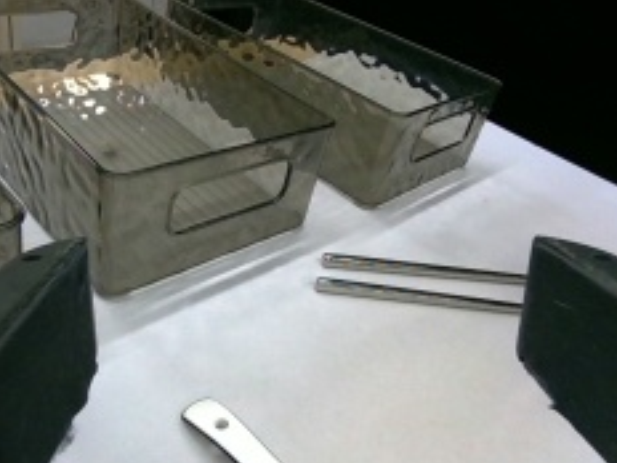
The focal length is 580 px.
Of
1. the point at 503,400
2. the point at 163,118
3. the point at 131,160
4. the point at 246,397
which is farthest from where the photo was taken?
the point at 163,118

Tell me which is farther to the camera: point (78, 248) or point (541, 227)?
point (541, 227)

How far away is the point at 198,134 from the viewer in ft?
1.457

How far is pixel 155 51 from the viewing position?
0.456m

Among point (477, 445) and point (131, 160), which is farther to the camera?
point (131, 160)

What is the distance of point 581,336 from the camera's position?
86 mm

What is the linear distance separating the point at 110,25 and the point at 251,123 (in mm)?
182

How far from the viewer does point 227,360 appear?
0.910 ft

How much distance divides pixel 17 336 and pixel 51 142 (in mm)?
234

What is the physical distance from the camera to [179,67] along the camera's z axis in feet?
1.439

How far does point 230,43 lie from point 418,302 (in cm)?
25.6

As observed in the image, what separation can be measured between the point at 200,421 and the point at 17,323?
19.0cm

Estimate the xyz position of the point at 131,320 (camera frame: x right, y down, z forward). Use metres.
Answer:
(-0.089, 0.045, 0.282)

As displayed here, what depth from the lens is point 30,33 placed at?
43.7 cm

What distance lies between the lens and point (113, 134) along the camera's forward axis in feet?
1.388

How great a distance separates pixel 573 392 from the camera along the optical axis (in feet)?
0.291

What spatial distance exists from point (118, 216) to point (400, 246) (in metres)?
0.202

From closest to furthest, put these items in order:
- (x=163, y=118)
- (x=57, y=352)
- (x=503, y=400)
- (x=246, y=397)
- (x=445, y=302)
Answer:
(x=57, y=352) → (x=246, y=397) → (x=503, y=400) → (x=445, y=302) → (x=163, y=118)

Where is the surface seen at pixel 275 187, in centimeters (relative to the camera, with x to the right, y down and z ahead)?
(-2.3, -3.0, 39.1)

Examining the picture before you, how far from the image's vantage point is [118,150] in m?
0.406

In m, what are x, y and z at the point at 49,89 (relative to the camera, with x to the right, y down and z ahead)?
(-0.214, -0.118, 0.457)

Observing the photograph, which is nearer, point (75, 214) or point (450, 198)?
point (75, 214)

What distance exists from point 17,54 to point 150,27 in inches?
4.23
